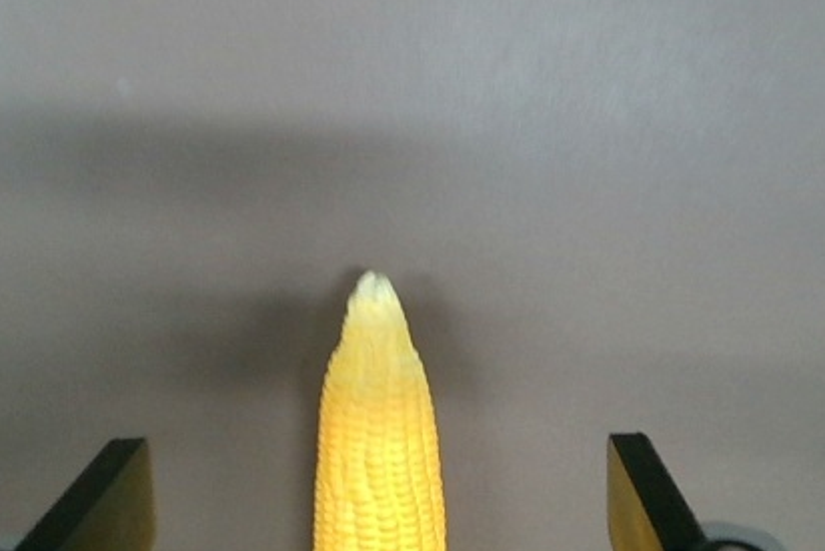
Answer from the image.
(1) how much do i slide the jaws over and up or down so they're lined up on the corn @ (x=381, y=481)
Round it.
Solution: Move 1cm left and 5cm down to align with the corn @ (x=381, y=481).
(2) if the hand moves 10cm straight ahead, does it still fall short of the corn @ (x=381, y=481)
Return a boolean.
Solution: False
